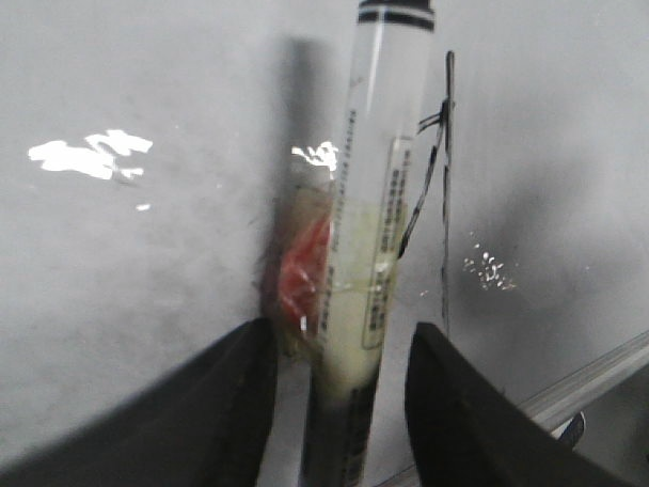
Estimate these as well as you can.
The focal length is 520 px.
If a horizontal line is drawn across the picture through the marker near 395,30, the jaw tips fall below it.
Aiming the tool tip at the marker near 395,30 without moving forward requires 0.4 in to the right and 2.7 in up.
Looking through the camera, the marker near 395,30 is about 3.9 in away.
